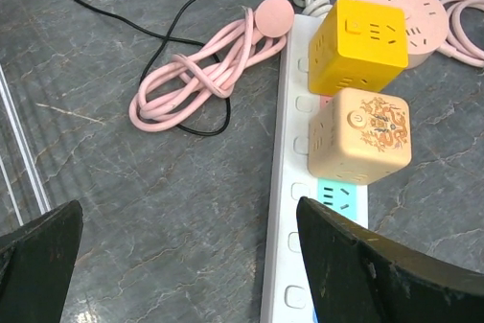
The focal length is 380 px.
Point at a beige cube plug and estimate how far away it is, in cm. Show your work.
Location: (358, 133)
Opposite edges: (309, 134), (409, 138)
Apparent size = √((409 − 309)² + (138 − 134)²) = 100 px
Physical size ≈ 7.5 cm
Distance from the camera = focal length × physical size ÷ apparent size = 380 × 7.5 ÷ 100 = 28.5 cm
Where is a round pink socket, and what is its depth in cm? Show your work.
Location: (274, 15)
Opposite edges: (254, 17), (293, 17)
Apparent size = 293 − 254 = 39 px
Physical size ≈ 3.7 cm
Distance from the camera = focal length × physical size ÷ apparent size = 380 × 3.7 ÷ 39 = 36.1 cm
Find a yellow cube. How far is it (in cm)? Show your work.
Location: (358, 44)
Opposite edges: (310, 46), (406, 46)
Apparent size = 406 − 310 = 96 px
Physical size ≈ 8.0 cm
Distance from the camera = focal length × physical size ÷ apparent size = 380 × 8.0 ÷ 96 = 31.7 cm
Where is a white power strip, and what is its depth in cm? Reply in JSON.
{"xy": [288, 319], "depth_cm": 27.7}
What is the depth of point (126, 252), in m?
0.31
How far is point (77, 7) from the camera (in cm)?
39.2
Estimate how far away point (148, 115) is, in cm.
32.9
